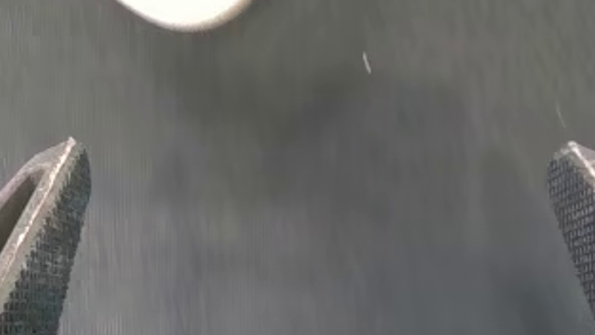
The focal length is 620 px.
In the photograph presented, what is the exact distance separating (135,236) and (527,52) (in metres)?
0.140

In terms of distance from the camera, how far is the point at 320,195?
0.641ft

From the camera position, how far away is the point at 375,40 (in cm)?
20.5

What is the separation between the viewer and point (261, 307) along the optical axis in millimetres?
188

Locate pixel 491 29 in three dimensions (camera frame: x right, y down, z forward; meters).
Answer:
(0.063, -0.045, 0.207)

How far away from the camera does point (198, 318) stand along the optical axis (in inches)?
7.36

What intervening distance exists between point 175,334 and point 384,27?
119 millimetres

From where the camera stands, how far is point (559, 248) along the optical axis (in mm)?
196

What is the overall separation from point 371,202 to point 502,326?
55mm

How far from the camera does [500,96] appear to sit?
0.203 meters

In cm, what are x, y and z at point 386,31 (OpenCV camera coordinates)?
(2.9, -4.4, 20.6)

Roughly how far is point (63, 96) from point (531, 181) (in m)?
0.153

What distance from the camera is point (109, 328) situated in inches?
7.29

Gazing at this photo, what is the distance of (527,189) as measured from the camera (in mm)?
198

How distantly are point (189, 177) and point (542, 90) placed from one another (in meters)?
0.118

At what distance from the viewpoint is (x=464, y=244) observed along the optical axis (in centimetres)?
19.5

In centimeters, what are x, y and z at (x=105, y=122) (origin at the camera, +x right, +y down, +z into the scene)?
(-6.2, -1.4, 19.6)
